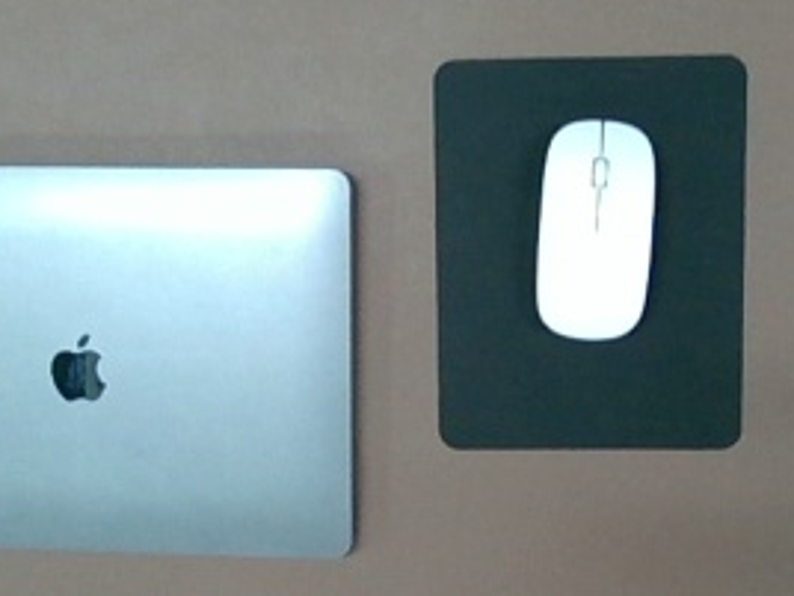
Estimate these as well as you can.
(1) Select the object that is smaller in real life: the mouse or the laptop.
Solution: mouse
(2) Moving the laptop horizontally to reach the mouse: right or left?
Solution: right
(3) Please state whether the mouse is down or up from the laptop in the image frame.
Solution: up
